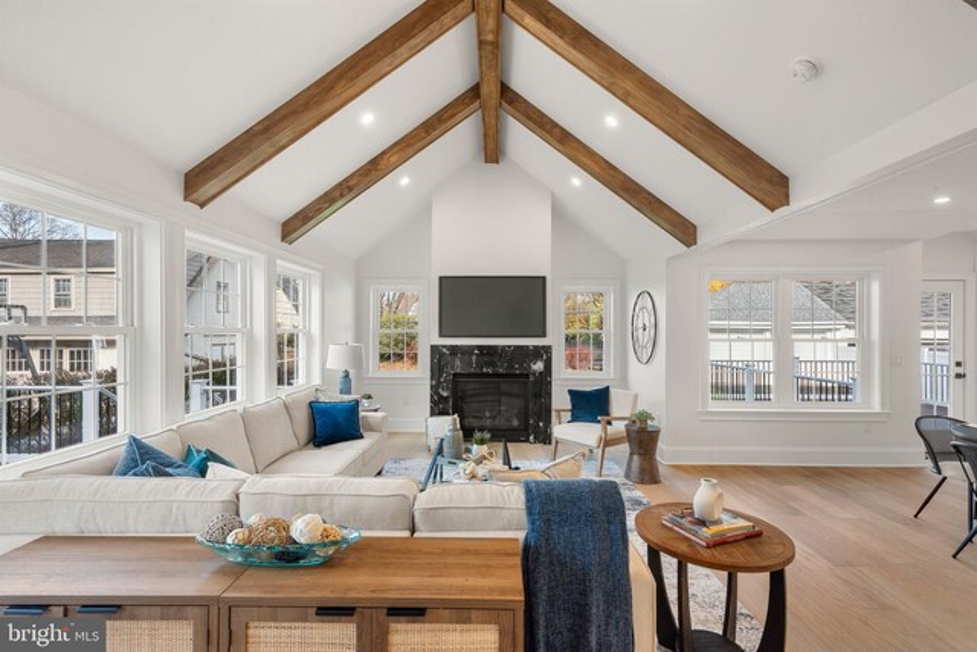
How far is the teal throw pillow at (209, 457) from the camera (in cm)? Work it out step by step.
Endpoints: (187, 446), (235, 467)
Actual span ≈ 26.8 cm
Apparent span = √((235 - 187)² + (467 - 446)²) = 52 px
Focal length ≈ 500 px
Distance from the camera = focal length × actual span / apparent span = 500 × 26.8 / 52 = 257.7 cm
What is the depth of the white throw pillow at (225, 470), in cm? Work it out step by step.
Endpoints: (207, 468), (251, 477)
Actual span ≈ 19.7 cm
Apparent span = √((251 - 207)² + (477 - 468)²) = 45 px
Distance from the camera = focal length × actual span / apparent span = 500 × 19.7 / 45 = 218.9 cm
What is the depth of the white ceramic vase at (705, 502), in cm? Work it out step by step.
Endpoints: (707, 477), (707, 522)
Actual span ≈ 18.0 cm
Apparent span = 522 - 477 = 45 px
Distance from the camera = focal length × actual span / apparent span = 500 × 18.0 / 45 = 200.0 cm
